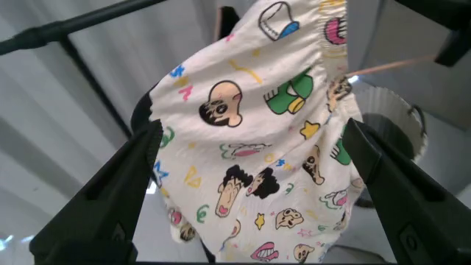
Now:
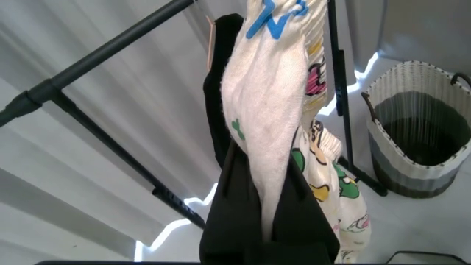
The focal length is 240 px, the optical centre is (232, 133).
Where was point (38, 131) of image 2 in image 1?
[22, 73]
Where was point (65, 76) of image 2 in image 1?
[73, 23]
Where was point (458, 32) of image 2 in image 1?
[426, 72]
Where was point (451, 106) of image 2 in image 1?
[405, 132]
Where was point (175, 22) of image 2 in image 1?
[181, 0]
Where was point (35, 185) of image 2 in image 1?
[7, 127]
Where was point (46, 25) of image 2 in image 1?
out of view
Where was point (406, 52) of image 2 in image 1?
[382, 80]
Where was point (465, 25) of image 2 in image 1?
[432, 68]
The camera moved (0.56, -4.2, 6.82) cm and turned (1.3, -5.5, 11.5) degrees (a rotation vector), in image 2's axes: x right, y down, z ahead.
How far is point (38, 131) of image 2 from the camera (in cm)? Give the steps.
Same point in image 1: (22, 73)
Lens distortion: small
Corrected for the turn = (22, 73) rotated by (-1.3, 5.5, -11.5) degrees = (54, 120)
Shift in x = 54 - 38 = 16 px
Pixels from centre = 54 - 232 = -178 px
Depth = (focal length * move right - pixels from centre * move ahead) / shift = (240 * 0.56 - (-178) * 6.82) / 16 = (134.4 - (-1213.96)) / 16 = 1348.36 / 16 = 84.3 cm
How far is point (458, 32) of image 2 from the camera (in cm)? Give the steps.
Same point in image 1: (426, 72)
Lens distortion: small
Corrected for the turn = (426, 72) rotated by (-1.3, 5.5, -11.5) degrees = (448, 30)
Shift in x = 448 - 458 = -10 px
Pixels from centre = 448 - 232 = 216 px
Depth = (focal length * move right - pixels from centre * move ahead) / shift = (240 * 0.56 - 216 * 6.82) / (-10) = (134.4 - 1473.12) / (-10) = -1338.72 / (-10) = 133.9 cm
